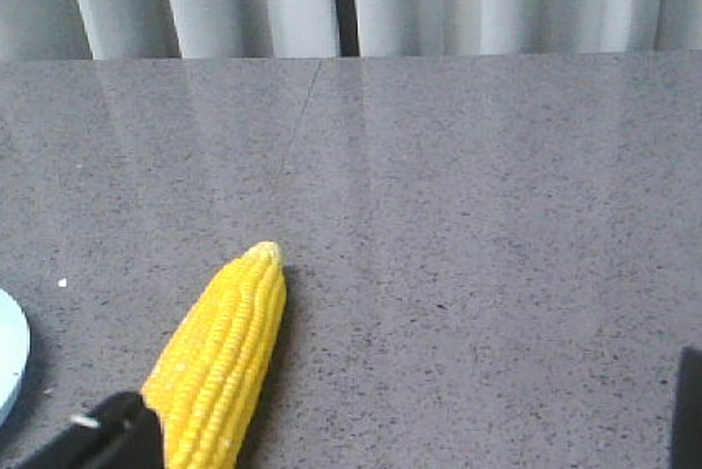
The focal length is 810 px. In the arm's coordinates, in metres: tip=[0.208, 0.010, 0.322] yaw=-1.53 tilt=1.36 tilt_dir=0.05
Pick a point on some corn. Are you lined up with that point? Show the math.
Corn: at (204, 381)
Spot straight below the gripper: below the image
Gap right in the image ≈ -0.106 m
Gap up in the image ≈ 0.185 m
Image right, in the arm's axes = (cos(yaw), sin(yaw)) = (cos(-1.53), sin(-1.53)) = (0.041, -0.999)
Image up, in the arm's axes = (-sin(yaw), cos(yaw)) = (0.999, 0.041)
Move = gap right * image right + gap up * image up = -0.106 * (0.041, -0.999) + 0.185 * (0.999, 0.041) = (0.180, 0.113) m
Target = tip + move = (0.208, 0.010) + (0.180, 0.113) = (0.388, 0.123) m
Length of the move = sqrt(0.180^2 + 0.113^2) = 0.213 m
Lined up (within 0.02 m)? 0.213 >= 0.02, so no
